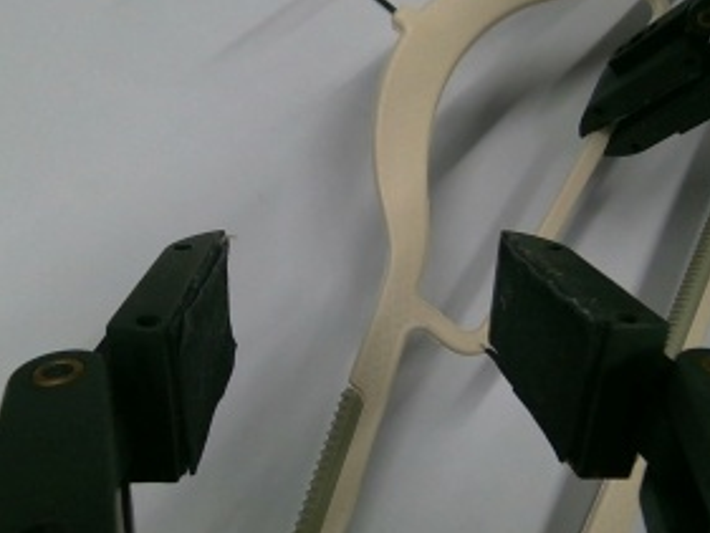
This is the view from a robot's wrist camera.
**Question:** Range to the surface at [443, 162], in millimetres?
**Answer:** That's 200 millimetres.

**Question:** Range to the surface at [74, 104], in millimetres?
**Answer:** That's 185 millimetres.

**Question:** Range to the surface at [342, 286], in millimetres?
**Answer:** That's 175 millimetres.

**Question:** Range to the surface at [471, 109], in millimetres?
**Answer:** That's 211 millimetres.

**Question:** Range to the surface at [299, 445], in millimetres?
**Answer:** That's 154 millimetres.

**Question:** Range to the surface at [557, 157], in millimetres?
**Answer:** That's 210 millimetres.

